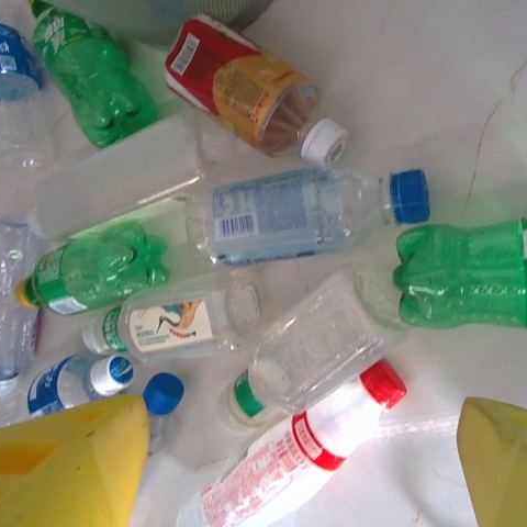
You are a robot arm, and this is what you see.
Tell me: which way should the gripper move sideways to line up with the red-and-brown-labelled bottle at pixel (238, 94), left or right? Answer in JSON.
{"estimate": "left"}
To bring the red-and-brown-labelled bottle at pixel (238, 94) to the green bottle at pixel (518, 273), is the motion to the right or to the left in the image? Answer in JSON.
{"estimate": "right"}
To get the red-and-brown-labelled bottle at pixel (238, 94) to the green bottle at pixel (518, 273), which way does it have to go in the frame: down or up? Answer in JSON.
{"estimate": "down"}
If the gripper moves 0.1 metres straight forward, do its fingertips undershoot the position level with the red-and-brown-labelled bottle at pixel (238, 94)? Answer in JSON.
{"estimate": true}
